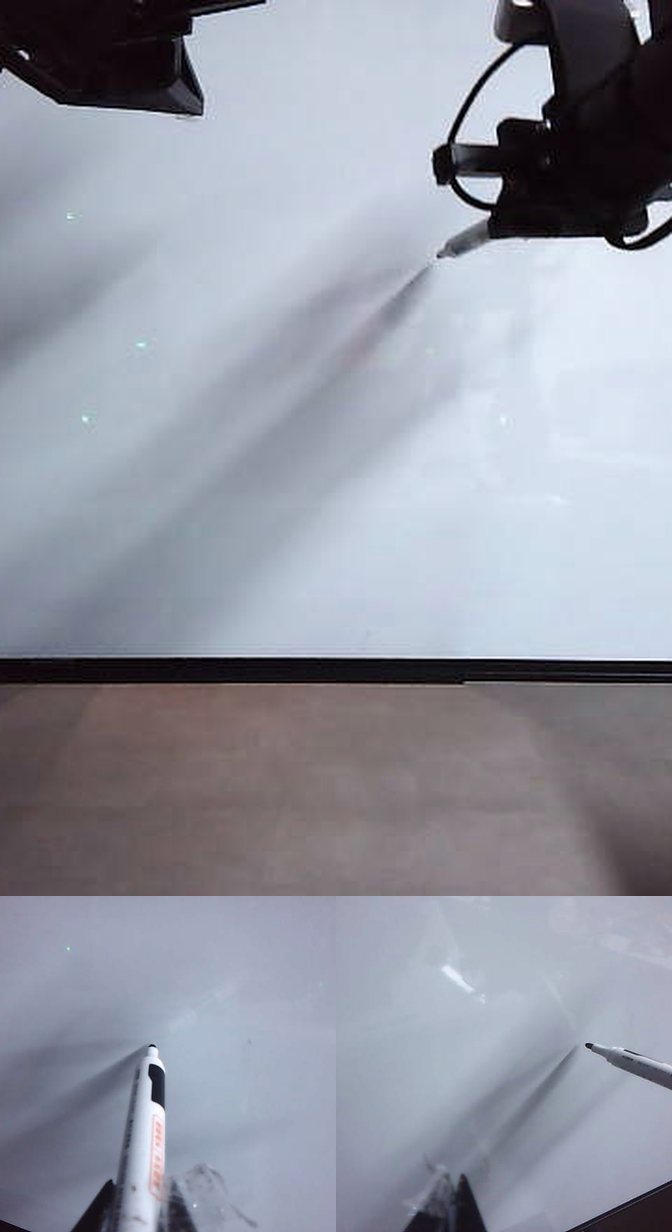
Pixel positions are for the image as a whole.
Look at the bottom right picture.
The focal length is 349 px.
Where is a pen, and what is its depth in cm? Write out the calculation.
Pixel: (657, 1073)
Edge pixels: (652, 1082), (660, 1063)
Size in the image = sqrt((660 - 652)^2 + (1082 - 1063)^2) = 21 px
True size: about 1.4 cm
Depth = focal length * true size / size in the image = 349 * 1.4 / 21 = 23.3 cm
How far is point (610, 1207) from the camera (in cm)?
46.4
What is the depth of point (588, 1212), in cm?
44.7
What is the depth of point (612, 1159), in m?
0.41
